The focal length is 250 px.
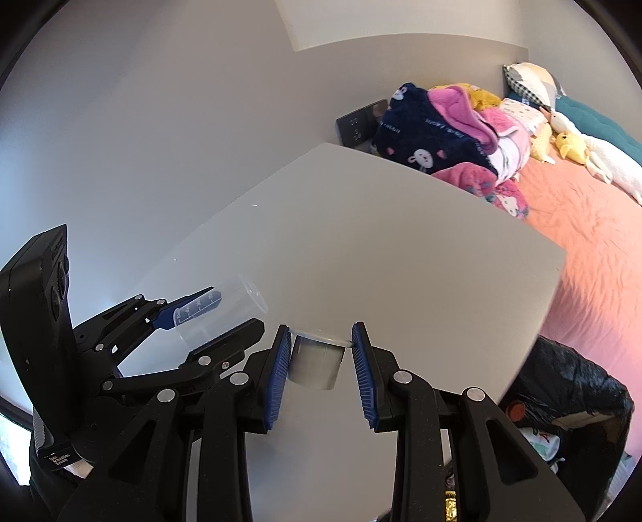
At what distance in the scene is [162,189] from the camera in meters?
0.34

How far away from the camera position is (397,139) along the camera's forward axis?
17.79 inches

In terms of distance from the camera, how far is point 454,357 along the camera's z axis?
18.4 cm

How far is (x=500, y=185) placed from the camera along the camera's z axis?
1.695 feet

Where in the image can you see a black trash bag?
[570,386]

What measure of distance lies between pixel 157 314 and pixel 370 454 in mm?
197

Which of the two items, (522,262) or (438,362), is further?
(522,262)

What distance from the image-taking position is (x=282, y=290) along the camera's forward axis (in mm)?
280

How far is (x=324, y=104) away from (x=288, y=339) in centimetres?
48.9

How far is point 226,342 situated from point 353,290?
0.15 meters

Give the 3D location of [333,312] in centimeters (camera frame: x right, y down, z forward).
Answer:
(1.1, 4.2, 24.6)

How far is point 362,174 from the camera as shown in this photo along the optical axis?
0.37 m

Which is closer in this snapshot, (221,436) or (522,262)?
(221,436)

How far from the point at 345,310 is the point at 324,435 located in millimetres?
122

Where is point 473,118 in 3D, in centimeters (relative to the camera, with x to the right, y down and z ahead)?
(28.9, -28.9, 33.6)

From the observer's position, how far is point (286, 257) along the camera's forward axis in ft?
1.01

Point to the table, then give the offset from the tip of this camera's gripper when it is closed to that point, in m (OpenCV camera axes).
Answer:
[381,241], offset (0.069, -0.070, 0.152)

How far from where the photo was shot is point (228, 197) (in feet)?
1.39

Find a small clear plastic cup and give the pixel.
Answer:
(317, 361)

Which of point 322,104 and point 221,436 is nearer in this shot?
point 221,436
